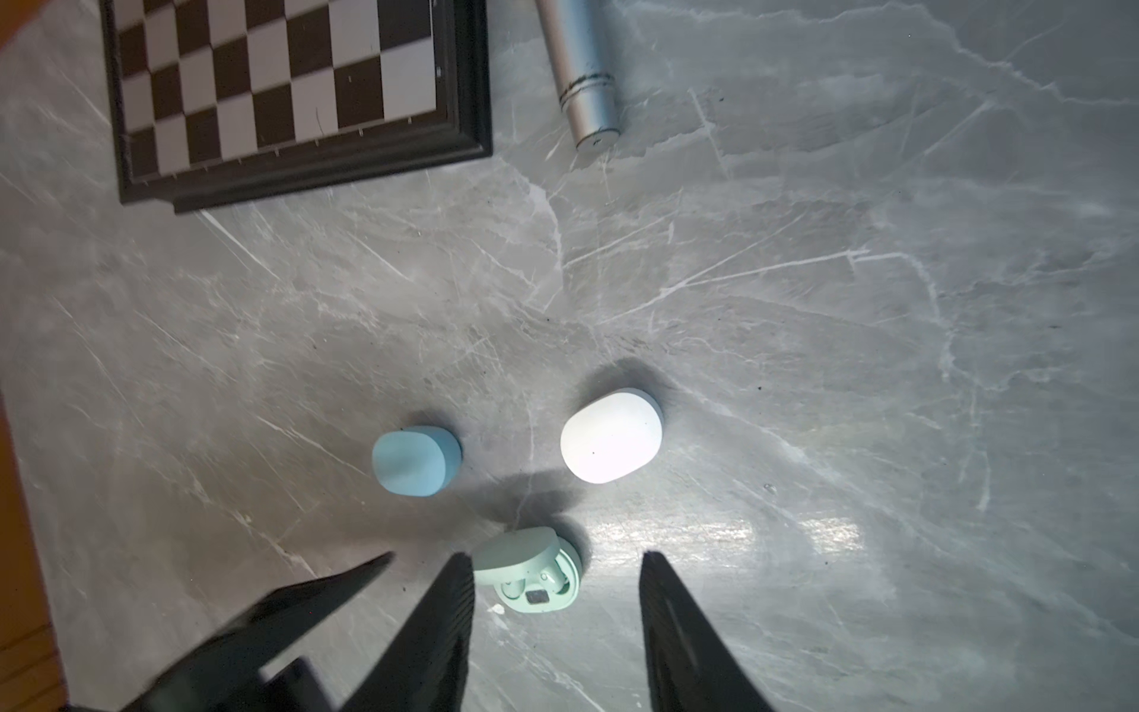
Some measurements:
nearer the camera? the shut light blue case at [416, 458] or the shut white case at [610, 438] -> shut white case
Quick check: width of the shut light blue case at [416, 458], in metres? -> 0.044
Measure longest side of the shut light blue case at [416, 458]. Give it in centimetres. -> 6.2
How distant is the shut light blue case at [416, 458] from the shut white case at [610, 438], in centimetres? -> 13.0
